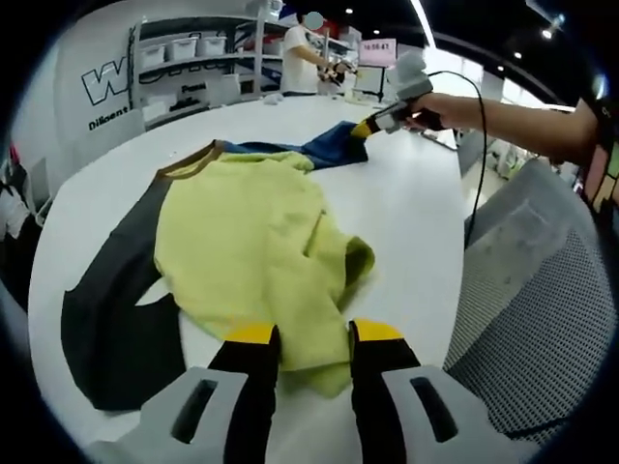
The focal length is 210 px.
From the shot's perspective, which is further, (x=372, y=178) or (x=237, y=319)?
(x=372, y=178)

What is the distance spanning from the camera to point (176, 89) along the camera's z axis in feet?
5.388

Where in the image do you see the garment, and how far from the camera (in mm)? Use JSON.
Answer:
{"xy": [251, 243], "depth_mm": 190}

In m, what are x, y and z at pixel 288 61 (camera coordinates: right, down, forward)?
(-0.202, -1.350, 1.201)

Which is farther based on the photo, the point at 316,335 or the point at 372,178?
the point at 372,178

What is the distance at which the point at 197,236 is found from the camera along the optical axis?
189mm

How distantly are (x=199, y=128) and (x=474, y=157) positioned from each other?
1.160m

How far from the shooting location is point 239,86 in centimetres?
186.6

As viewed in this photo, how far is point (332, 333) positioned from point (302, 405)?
2.15 inches

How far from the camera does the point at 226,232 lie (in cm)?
19.8

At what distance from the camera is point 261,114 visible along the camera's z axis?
0.684 m

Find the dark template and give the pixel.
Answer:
(106,330)

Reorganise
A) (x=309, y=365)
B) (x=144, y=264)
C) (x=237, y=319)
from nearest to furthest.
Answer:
(x=309, y=365) → (x=237, y=319) → (x=144, y=264)

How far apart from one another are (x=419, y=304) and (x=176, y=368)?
0.198m

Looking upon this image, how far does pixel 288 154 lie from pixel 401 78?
0.226 meters

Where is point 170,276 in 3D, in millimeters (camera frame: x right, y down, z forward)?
(-126, 40, 146)

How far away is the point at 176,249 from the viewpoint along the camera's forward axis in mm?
171

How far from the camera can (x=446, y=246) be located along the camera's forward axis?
8.25 inches

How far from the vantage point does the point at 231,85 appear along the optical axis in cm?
175.8
